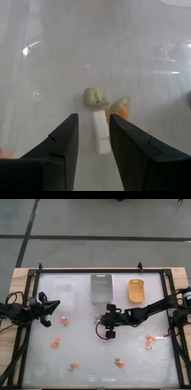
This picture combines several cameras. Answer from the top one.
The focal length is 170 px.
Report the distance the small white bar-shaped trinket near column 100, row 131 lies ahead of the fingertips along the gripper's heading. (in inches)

1.2 inches

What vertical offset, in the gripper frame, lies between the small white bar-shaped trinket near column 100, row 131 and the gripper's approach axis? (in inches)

1.0 inches down

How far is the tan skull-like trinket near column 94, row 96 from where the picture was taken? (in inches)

6.3 inches

